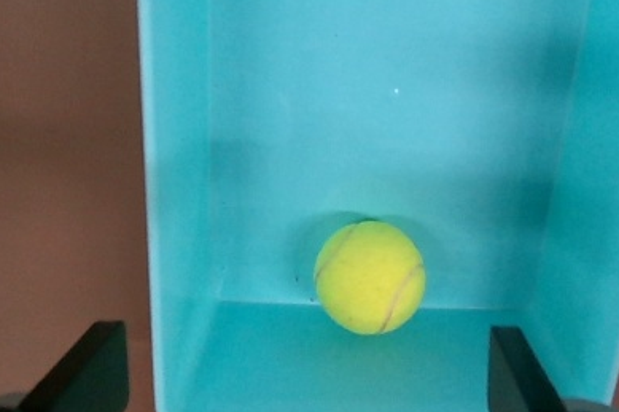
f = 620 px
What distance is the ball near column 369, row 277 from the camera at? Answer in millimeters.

342 mm.

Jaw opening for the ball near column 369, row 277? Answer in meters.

0.064 m.

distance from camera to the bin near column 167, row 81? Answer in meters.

0.284 m.

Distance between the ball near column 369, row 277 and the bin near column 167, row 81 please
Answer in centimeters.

15.3 cm.

